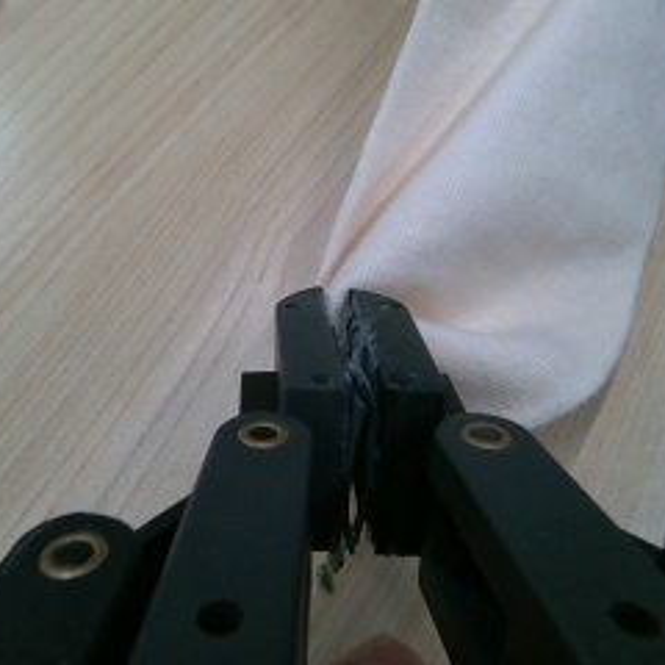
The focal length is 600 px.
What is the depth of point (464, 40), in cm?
13.6
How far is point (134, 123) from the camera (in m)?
0.15
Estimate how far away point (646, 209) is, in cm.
13.0
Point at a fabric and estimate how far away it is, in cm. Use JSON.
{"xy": [500, 214], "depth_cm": 11.0}
